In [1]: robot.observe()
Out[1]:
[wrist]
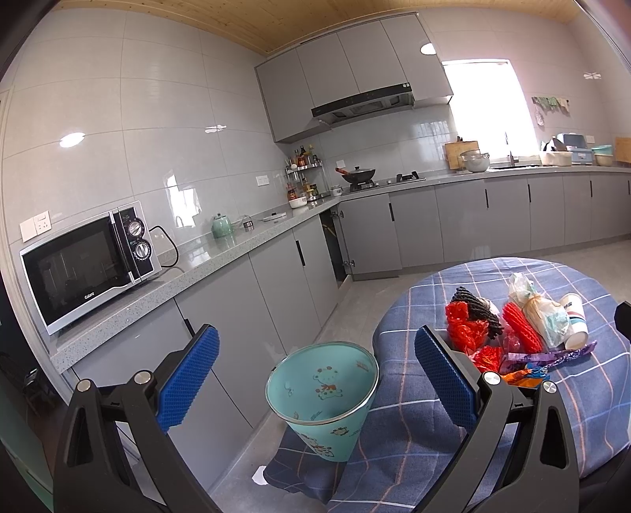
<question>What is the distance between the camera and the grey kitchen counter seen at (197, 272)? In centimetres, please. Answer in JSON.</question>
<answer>{"result_cm": 70.3}</answer>
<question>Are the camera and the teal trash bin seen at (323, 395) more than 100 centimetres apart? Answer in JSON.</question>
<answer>{"result": false}</answer>
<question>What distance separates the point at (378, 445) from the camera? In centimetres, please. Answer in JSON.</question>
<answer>{"result_cm": 27.8}</answer>
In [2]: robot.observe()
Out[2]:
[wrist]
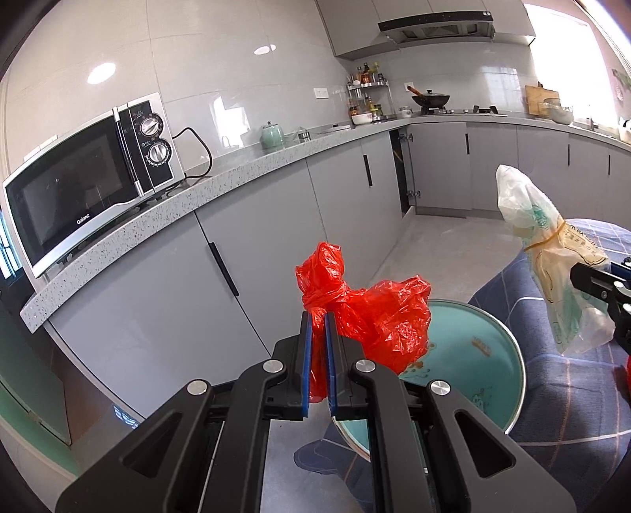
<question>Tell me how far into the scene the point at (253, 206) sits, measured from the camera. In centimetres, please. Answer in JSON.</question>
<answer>{"result_cm": 57.8}</answer>
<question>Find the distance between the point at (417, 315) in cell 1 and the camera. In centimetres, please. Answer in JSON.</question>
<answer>{"result_cm": 48.6}</answer>
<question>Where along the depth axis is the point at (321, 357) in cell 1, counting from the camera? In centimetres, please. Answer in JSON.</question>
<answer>{"result_cm": 52.4}</answer>
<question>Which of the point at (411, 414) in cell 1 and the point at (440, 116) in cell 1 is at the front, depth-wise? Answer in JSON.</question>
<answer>{"result": "point at (411, 414) in cell 1"}</answer>
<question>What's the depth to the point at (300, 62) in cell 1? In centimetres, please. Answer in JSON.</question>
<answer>{"result_cm": 182.3}</answer>
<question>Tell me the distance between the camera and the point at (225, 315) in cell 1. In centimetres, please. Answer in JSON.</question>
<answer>{"result_cm": 81.0}</answer>
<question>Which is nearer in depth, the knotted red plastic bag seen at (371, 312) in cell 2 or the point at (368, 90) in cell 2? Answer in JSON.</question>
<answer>{"result": "knotted red plastic bag seen at (371, 312) in cell 2"}</answer>
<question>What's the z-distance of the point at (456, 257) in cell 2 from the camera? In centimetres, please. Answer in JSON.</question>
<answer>{"result_cm": 127.8}</answer>
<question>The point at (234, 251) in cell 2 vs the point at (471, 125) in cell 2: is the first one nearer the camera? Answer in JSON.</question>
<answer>{"result": true}</answer>
